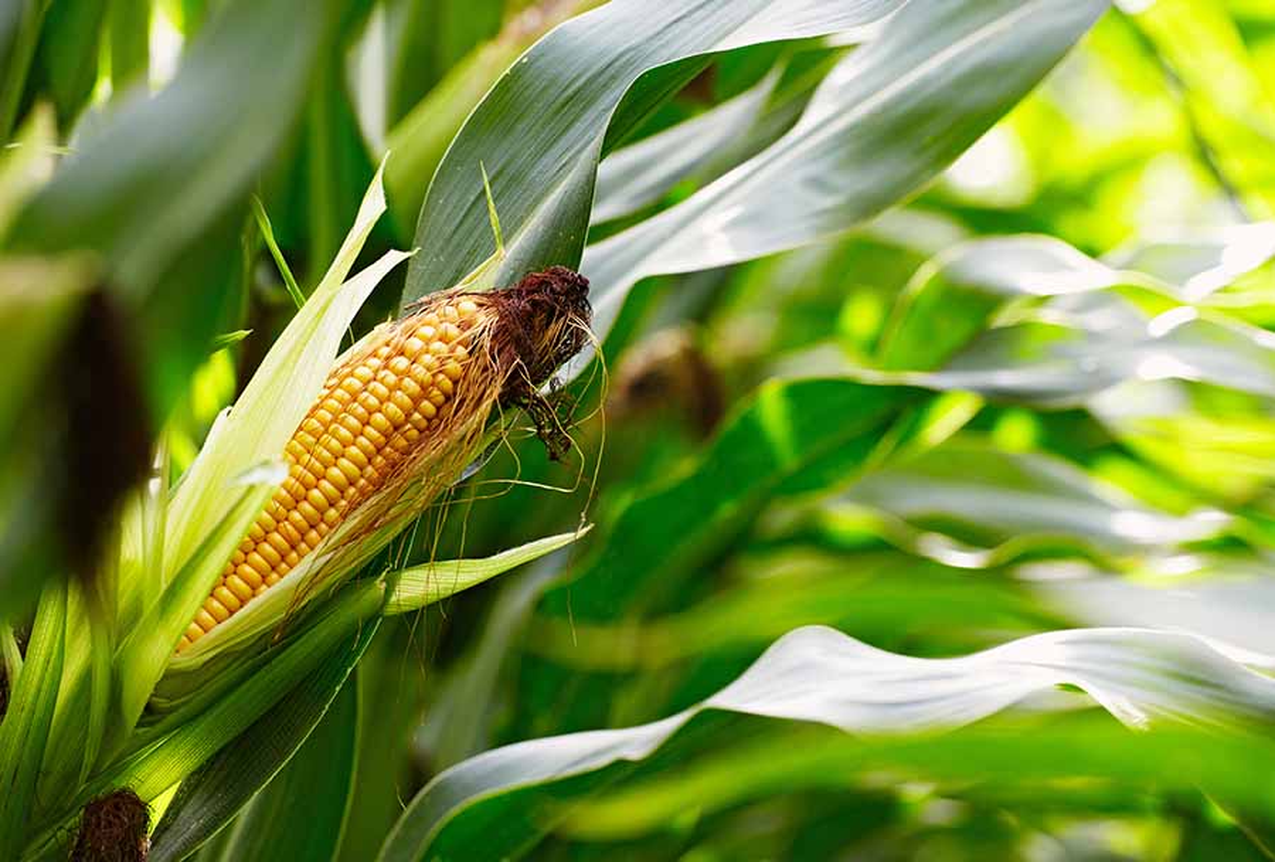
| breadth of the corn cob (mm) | 47 |
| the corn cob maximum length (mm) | 199 |
